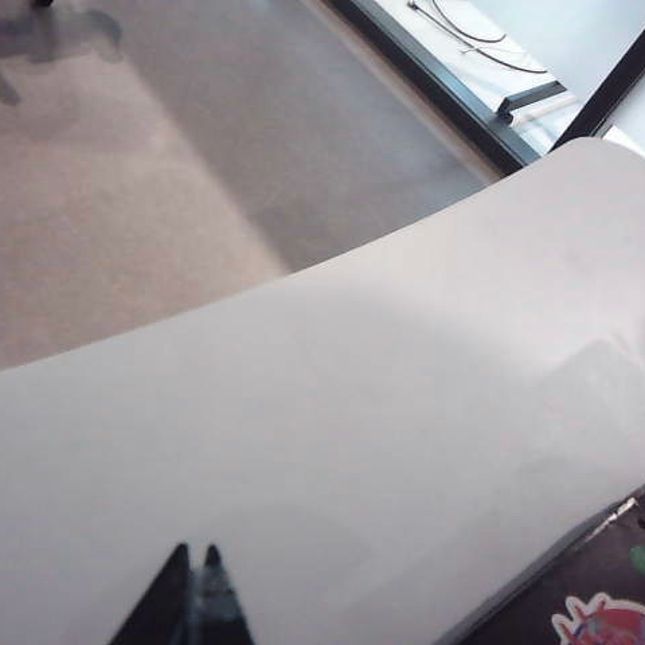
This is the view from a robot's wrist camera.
How big is the gap between the gripper tips and the small green light, in millimeters?
208

What left/right and up/down correction puts the pinkish logo dead ahead of the jaws, in millimeters? Count left and down as positive.
-131, 112

How far must the jaws travel forward to reach the level of the pinkish logo, in millimeters?
71

